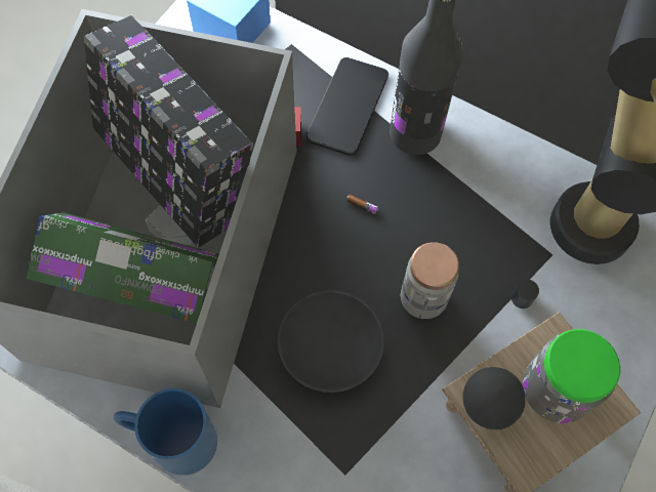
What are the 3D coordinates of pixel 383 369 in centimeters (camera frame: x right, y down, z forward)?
(7.0, 15.6, 97.5)

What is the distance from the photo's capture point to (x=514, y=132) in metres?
1.13

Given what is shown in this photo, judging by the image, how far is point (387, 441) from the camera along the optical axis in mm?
938

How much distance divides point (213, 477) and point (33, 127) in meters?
0.45

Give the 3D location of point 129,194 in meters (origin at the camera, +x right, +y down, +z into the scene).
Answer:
(-0.274, -0.071, 1.074)

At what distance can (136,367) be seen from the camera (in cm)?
85.9

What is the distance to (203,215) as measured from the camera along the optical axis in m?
0.86

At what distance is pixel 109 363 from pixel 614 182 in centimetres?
60.8

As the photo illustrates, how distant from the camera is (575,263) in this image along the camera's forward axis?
3.416 feet

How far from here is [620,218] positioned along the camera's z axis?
0.97m

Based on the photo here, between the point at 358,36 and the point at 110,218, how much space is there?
694 mm

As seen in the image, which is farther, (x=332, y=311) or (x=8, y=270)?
(x=332, y=311)

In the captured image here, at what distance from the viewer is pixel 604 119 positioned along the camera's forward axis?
1.34 metres

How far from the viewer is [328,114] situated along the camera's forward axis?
1.13 m

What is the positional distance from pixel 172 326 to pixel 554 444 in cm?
48.4

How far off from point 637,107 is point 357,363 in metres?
0.44

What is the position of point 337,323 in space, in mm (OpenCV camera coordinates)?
(13, 99, 997)

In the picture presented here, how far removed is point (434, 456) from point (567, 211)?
37.2 cm

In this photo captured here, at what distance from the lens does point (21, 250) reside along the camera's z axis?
0.90m
